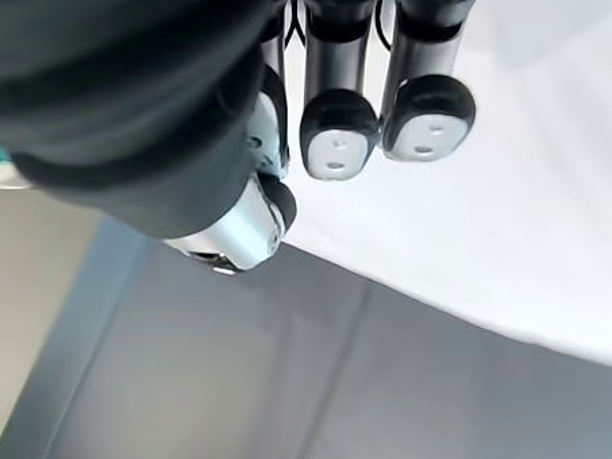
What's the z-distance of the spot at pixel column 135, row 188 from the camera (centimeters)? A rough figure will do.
7 cm

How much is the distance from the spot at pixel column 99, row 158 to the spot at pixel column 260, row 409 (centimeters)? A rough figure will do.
105 cm

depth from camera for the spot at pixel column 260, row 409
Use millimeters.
1013 mm

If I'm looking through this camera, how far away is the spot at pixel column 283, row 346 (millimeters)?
1008 mm

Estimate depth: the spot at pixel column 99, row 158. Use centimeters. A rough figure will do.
7 cm

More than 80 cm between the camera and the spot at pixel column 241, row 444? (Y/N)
Y

